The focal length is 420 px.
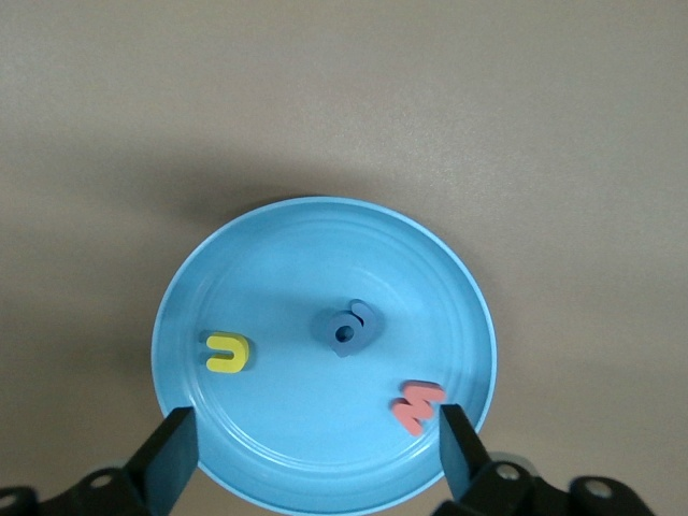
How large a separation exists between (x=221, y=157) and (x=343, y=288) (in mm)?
104

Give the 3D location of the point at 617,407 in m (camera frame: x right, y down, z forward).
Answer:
(0.177, 0.097, 0.269)

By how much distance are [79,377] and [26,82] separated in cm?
17.9

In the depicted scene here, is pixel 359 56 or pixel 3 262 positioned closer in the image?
pixel 359 56

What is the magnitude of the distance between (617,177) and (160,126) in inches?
10.50

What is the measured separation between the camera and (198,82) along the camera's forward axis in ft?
0.761

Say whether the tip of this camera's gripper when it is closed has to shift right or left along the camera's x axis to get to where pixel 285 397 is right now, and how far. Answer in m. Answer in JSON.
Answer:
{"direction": "left", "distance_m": 0.027}

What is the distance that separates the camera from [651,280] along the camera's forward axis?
0.253 meters

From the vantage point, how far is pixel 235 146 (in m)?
0.239

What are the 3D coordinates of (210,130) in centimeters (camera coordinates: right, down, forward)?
(-7.8, -7.4, 23.7)

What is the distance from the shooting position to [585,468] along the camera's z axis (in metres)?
0.277

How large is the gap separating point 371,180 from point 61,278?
0.651 feet

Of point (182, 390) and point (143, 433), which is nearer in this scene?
point (182, 390)

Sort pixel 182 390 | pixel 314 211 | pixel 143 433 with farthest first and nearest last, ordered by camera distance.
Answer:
pixel 143 433, pixel 182 390, pixel 314 211

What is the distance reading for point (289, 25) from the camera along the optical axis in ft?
0.743

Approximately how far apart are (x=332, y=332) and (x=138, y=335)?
0.124 meters

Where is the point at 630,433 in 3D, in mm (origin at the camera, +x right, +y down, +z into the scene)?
(188, 115, 273)

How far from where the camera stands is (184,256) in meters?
0.251

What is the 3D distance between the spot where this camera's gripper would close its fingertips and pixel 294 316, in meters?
0.094

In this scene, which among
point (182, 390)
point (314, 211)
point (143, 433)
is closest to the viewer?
point (314, 211)

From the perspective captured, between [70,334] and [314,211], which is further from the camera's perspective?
[70,334]

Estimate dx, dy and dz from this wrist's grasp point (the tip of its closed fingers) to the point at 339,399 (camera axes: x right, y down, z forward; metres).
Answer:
(0.006, 0.028, 0.097)

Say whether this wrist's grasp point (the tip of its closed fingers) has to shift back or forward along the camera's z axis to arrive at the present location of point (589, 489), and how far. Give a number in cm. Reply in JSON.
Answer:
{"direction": "back", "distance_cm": 6.9}

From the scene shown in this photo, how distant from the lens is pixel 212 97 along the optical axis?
23.4cm

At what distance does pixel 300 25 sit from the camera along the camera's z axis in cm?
22.6

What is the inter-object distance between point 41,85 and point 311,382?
0.760 ft

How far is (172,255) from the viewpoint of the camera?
25.0 centimetres
